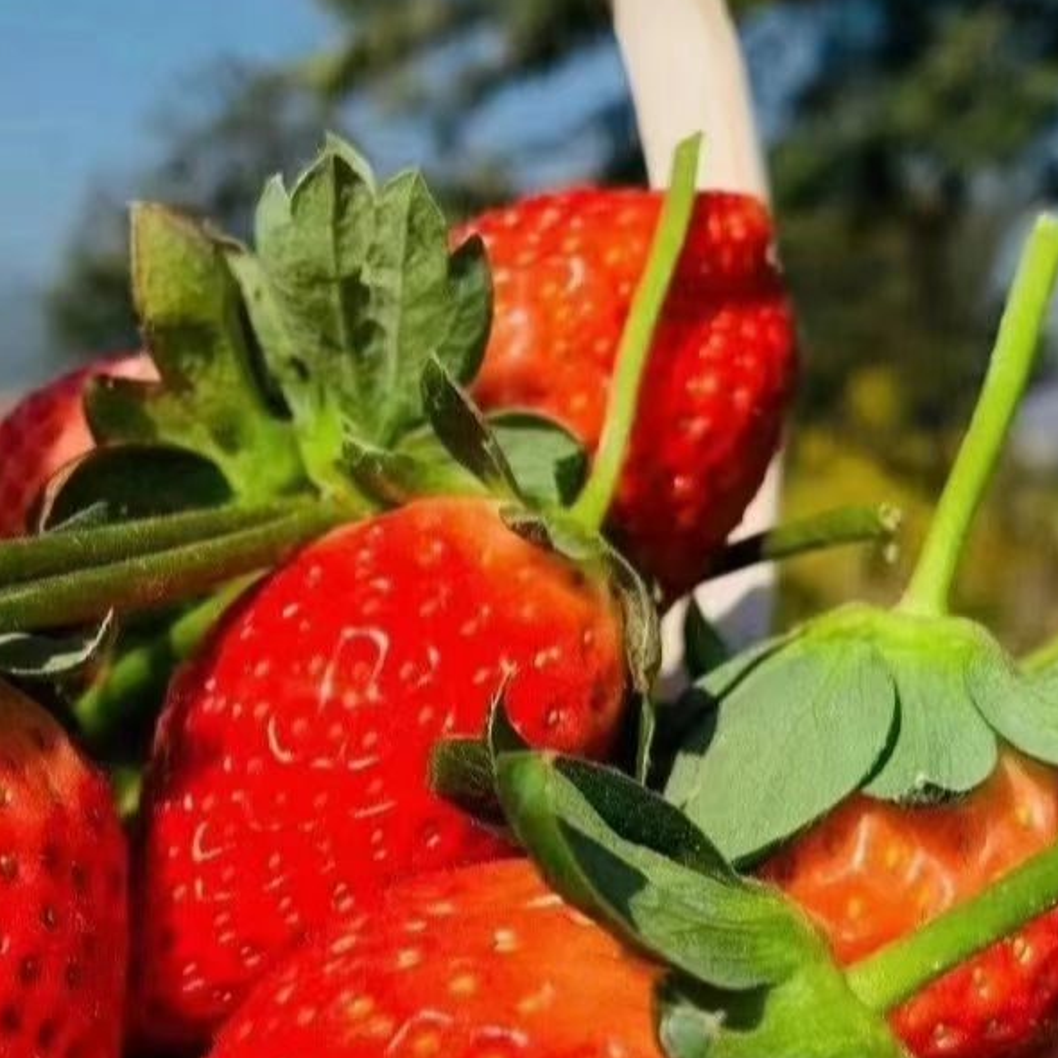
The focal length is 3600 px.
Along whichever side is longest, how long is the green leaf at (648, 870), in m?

0.024 m.

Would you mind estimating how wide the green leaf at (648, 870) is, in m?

0.008 m.

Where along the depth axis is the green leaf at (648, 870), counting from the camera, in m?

0.229 m.

